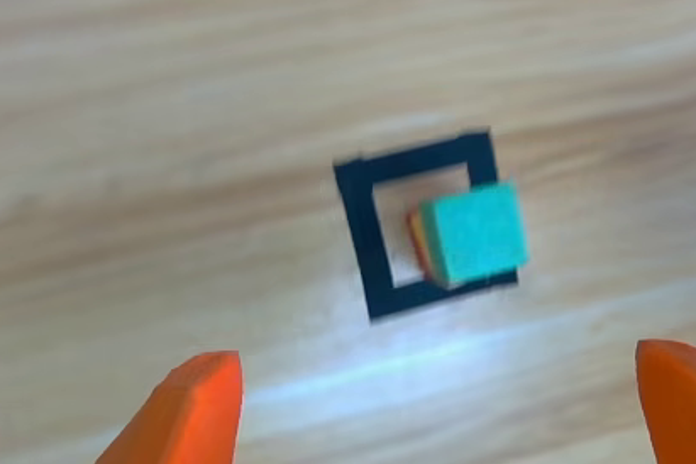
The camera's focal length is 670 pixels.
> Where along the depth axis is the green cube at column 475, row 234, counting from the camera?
Approx. 13.8 in.
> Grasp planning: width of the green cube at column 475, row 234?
Approx. 2.1 in.
